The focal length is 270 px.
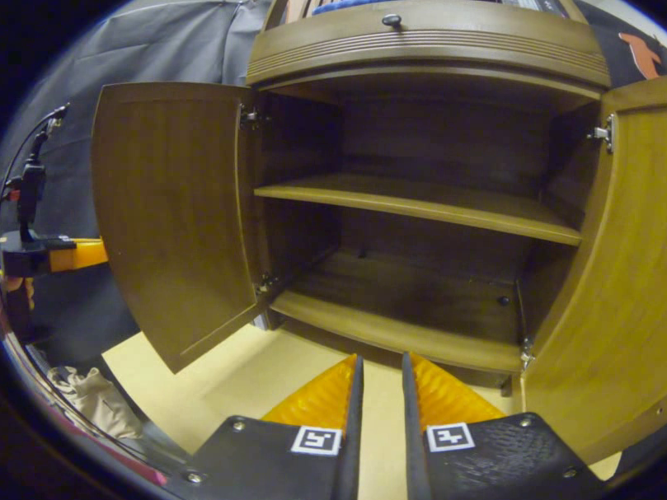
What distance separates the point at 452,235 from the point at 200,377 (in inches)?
30.74

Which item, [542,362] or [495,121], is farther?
[495,121]

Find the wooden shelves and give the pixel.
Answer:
(427, 205)

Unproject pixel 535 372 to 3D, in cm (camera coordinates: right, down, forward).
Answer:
(30.5, 22.5, 27.8)

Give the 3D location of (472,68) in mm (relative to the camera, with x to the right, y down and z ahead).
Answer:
(150, -245, 205)

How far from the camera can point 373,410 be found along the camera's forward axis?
17.28 inches

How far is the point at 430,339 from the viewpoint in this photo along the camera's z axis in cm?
48.3

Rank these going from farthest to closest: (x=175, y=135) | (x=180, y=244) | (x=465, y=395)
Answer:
(x=180, y=244) → (x=175, y=135) → (x=465, y=395)

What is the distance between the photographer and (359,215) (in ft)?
2.504

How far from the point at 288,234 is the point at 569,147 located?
598 millimetres

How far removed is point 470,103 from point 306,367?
775 mm

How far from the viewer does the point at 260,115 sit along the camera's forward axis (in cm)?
39.2

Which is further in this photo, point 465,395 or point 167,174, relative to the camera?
point 167,174

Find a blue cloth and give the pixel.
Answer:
[361,1]

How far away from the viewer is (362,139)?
0.590 metres

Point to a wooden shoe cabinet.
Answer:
(427, 44)

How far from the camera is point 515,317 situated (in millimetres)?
504

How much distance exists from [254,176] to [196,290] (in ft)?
0.786

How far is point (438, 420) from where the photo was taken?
0.073 metres

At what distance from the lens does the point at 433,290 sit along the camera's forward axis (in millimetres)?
643
